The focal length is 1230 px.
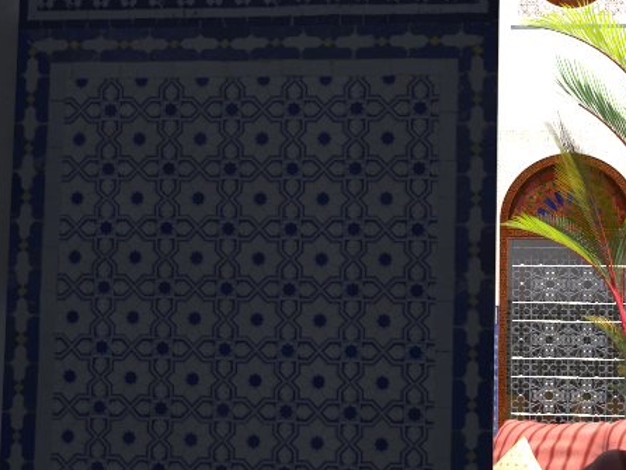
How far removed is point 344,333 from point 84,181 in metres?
0.30

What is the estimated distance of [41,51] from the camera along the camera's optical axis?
1236mm

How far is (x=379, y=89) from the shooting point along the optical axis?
118 cm

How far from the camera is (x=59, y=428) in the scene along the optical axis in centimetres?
118

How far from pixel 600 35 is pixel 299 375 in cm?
425

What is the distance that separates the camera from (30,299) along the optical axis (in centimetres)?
120

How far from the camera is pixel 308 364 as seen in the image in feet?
3.78

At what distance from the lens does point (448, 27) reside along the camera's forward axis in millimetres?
1177

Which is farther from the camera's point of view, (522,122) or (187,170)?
(522,122)

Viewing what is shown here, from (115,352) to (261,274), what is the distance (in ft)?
0.53

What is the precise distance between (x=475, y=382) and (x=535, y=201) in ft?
15.6

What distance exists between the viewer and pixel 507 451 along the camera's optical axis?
4.76 meters

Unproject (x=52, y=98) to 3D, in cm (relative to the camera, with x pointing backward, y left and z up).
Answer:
(-123, 26, 13)

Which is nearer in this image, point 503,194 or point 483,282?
point 483,282

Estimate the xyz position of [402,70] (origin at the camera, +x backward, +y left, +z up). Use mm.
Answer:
(-1178, -85, 155)

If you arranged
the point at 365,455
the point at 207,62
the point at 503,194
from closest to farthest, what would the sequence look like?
the point at 365,455
the point at 207,62
the point at 503,194

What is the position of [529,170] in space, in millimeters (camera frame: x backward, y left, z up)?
(-5782, -1021, 301)

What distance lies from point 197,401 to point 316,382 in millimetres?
116

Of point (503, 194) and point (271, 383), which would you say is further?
point (503, 194)

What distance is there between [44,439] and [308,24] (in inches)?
18.7

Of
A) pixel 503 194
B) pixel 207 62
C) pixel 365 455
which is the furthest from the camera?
pixel 503 194

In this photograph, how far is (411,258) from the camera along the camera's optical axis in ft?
3.78

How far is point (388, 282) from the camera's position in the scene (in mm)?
1153
